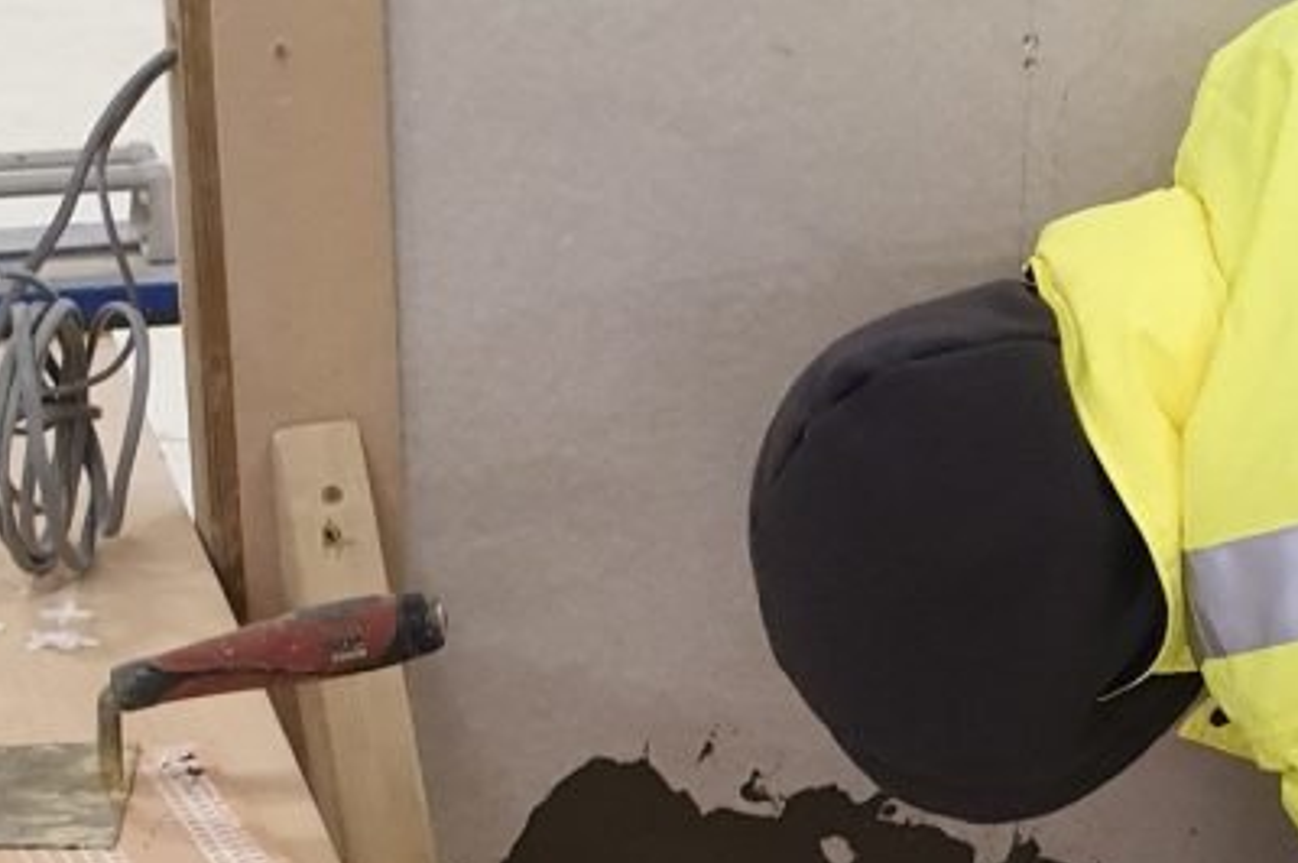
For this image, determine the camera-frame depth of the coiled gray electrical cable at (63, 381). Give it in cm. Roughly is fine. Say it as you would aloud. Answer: one hundred eighty-three centimetres
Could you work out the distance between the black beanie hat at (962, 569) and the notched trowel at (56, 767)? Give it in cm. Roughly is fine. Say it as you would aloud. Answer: thirty-five centimetres
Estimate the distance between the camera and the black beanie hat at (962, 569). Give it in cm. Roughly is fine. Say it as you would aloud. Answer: one hundred sixty-nine centimetres
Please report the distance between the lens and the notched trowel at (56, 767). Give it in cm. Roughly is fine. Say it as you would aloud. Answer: one hundred sixty-seven centimetres
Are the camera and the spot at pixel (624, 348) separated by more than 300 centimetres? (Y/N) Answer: N
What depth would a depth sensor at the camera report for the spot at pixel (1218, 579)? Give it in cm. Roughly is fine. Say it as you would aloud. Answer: one hundred sixty-eight centimetres
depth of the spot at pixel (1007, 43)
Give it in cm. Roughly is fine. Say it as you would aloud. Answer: one hundred eighty-nine centimetres
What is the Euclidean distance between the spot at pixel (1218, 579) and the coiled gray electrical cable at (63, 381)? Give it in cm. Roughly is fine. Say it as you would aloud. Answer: fifty-one centimetres
